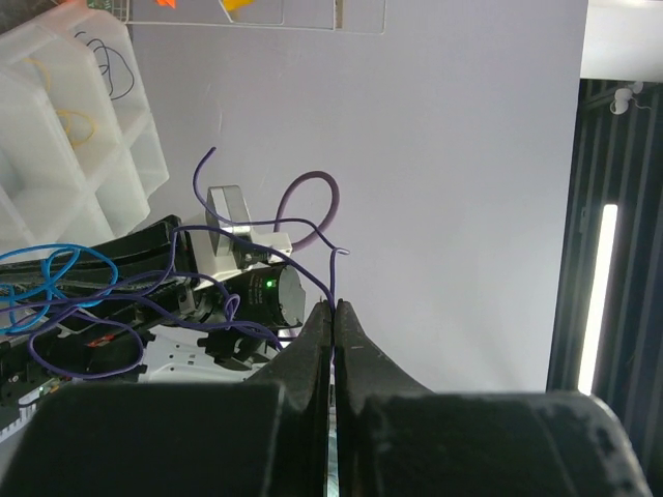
[request] What is the distance between the surface at <17, 51> and the surface at <410, 322>, measured point to point? (in centimetres)
[reply] 80.9 cm
[request] What's the as-the-crow-flies distance from the surface at <47, 177> to the surface at <88, 295>? (in centimetres)
[reply] 31.6 cm
[request] Please tell me the depth of the surface at <633, 297> as seen from the camera. (in centimetres)
[reply] 238.3 cm
[request] The surface at <17, 51> is less than 20 cm from camera, true? Yes or no?
[reply] No
